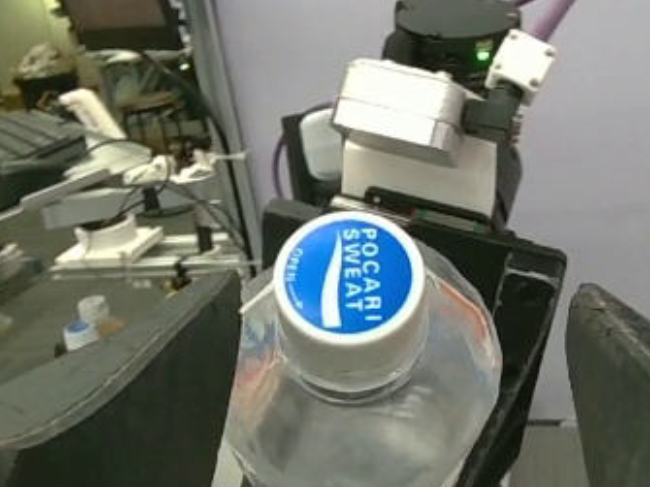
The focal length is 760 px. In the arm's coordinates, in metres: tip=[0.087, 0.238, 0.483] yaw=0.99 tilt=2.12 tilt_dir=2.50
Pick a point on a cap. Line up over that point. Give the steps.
Cap: at (350, 280)
Going straight down, the gripper lands at: (400, 290)
Error right in the picture ≈ -0.009 m
Error up in the picture ≈ -0.005 m
Picture right, in the arm's axes = (cos(yaw), sin(yaw)) = (cos(0.99), sin(0.99)) = (0.549, 0.836)
Picture up, in the arm's axes = (-sin(yaw), cos(yaw)) = (-0.836, 0.549)
Move = error right * picture right + error up * picture up = -0.009 * (0.549, 0.836) + (-0.005) * (-0.836, 0.549) = (-0.001, -0.010) m
Target = tip + move = (0.087, 0.238) + (-0.001, -0.010) = (0.086, 0.228) m
Length of the move = sqrt((-0.001)^2 + (-0.010)^2) = 0.010 m
Lined up already (within 0.02 m)? 0.010 < 0.02, so yes
